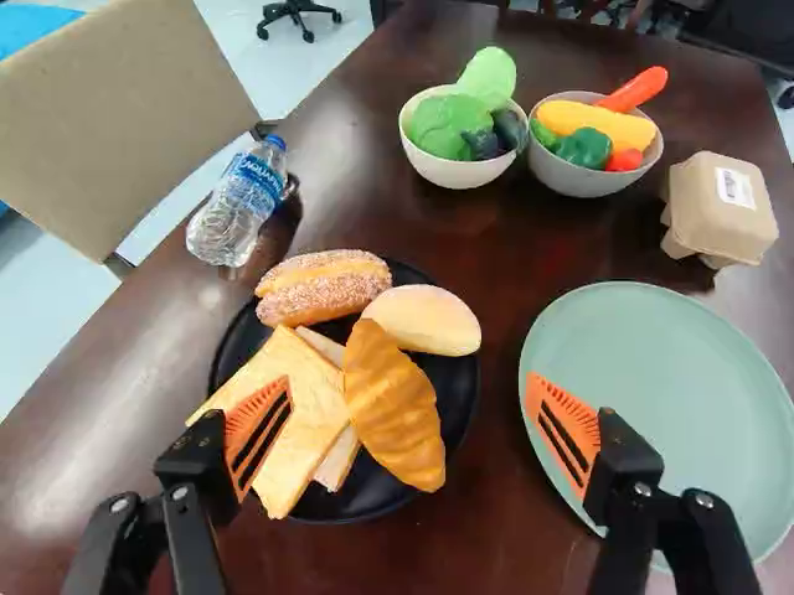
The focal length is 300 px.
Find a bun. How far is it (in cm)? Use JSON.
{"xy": [429, 319], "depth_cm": 26.4}
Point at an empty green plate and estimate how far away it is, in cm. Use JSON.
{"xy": [678, 383], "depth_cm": 28.4}
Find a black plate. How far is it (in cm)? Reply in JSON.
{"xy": [457, 381], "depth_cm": 28.5}
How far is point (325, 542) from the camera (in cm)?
23.6
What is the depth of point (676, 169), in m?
0.37
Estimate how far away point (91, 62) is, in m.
0.42
